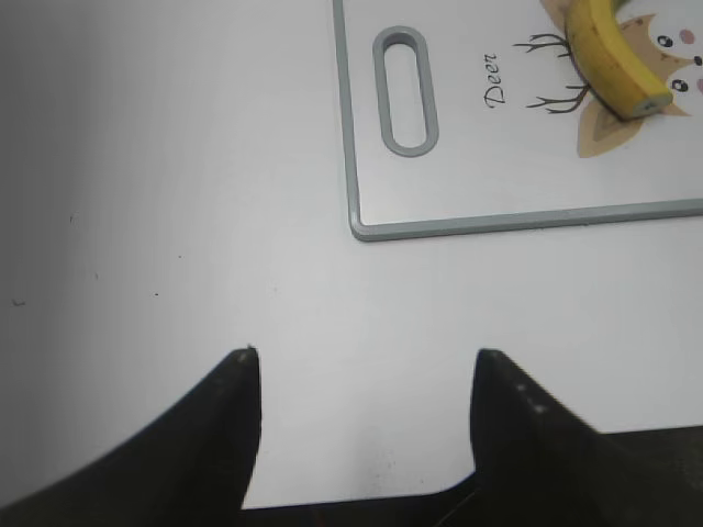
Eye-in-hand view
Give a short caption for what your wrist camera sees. Banana on a deer-themed cutting board
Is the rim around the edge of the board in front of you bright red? No, the rim around the board is grey.
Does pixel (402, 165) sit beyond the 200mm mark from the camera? Yes
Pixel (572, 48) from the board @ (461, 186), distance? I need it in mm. 134
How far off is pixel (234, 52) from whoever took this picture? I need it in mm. 424
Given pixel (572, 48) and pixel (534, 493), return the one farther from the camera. pixel (572, 48)
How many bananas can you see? One
